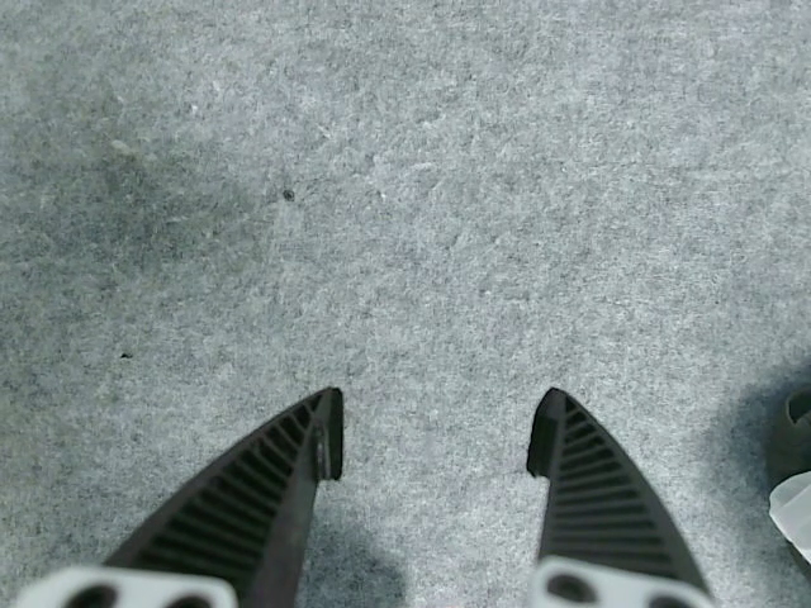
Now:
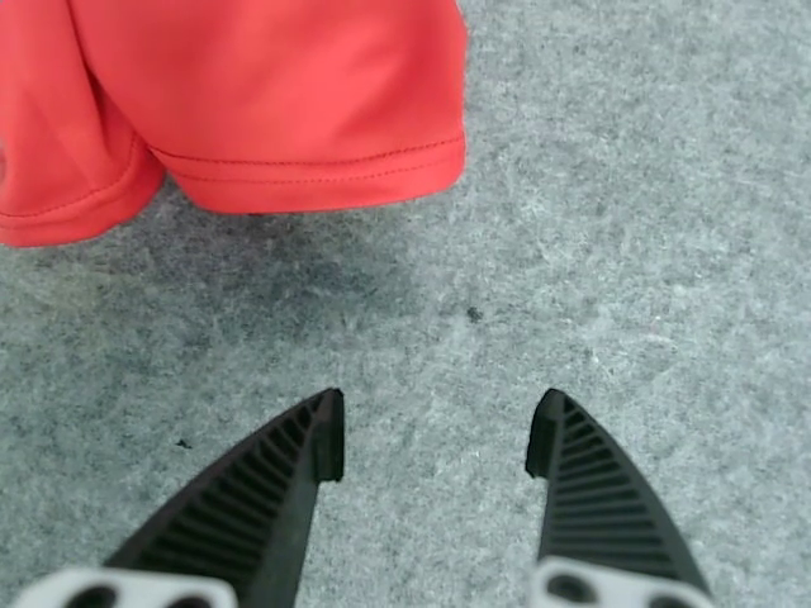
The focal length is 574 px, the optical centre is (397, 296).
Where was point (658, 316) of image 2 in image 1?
[419, 148]
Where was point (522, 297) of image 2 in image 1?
[322, 170]
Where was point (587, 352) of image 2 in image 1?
[378, 193]
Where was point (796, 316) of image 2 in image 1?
[516, 112]
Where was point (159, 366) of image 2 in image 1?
[88, 312]
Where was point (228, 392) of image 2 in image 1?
[143, 311]
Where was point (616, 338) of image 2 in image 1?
[396, 176]
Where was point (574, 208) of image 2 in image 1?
[337, 91]
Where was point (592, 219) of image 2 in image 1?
[353, 95]
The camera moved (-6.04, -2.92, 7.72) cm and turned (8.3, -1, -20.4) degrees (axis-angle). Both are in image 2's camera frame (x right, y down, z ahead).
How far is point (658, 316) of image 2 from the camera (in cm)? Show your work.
Match in image 1: (419, 148)
Lens distortion: small
Without the rotation = (419, 148) rotated by (-8.3, 1, 20.4) degrees = (463, 250)
Parallax in x = 463 - 658 = -195 px
Pixels from centre = 463 - 397 = 66 px
Depth = (focal length * move right - pixels from centre * move ahead) / parallax = (574 * (-6.04) - 66 * 7.72) / (-195) = (-3466.96 - 509.52) / (-195) = -3976.48 / (-195) = 20.4 cm
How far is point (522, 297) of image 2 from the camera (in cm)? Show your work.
Match in image 1: (322, 170)
Lens distortion: small
Without the rotation = (322, 170) rotated by (-8.3, 1, 20.4) degrees = (367, 238)
Parallax in x = 367 - 522 = -155 px
Pixels from centre = 367 - 397 = -30 px
Depth = (focal length * move right - pixels from centre * move ahead) / parallax = (574 * (-6.04) - (-30) * 7.72) / (-155) = (-3466.96 - (-231.6)) / (-155) = -3235.36 / (-155) = 20.9 cm
